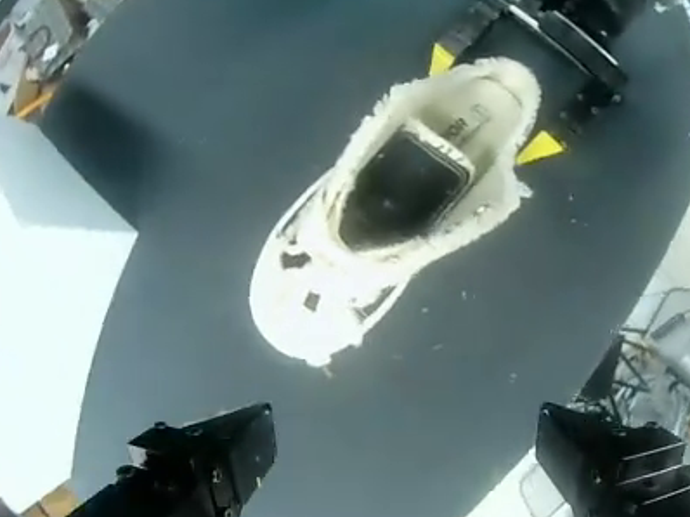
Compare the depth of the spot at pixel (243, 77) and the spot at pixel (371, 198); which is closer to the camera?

The spot at pixel (371, 198)

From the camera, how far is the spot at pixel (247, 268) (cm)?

29.0 centimeters

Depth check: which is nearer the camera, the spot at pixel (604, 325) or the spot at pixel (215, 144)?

The spot at pixel (604, 325)

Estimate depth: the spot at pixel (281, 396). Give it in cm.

28.6 centimeters

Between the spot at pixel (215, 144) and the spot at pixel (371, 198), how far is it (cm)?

17.2 centimeters

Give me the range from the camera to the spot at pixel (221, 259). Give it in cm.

29.3 centimeters

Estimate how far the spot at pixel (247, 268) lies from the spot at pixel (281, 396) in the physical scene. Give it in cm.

10.8 centimeters

